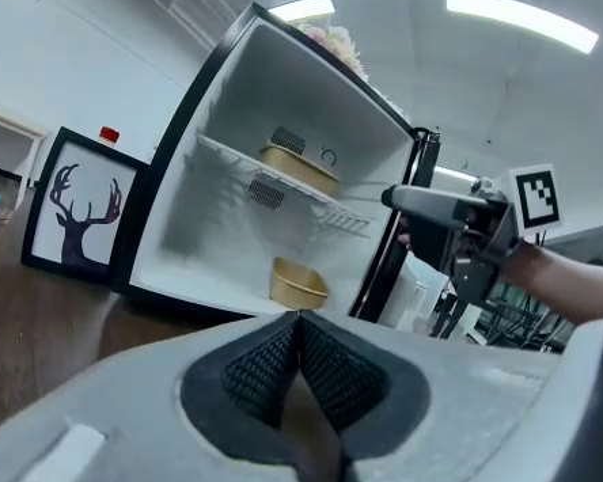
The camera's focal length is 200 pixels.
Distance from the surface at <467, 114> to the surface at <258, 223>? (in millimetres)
about 4239 mm
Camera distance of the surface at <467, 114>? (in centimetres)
about 258.0 cm
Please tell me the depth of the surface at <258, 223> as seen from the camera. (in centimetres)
about 49.4 cm
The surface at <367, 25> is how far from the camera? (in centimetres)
about 184.0 cm
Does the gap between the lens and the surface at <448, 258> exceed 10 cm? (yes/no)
yes
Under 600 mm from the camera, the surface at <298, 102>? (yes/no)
yes
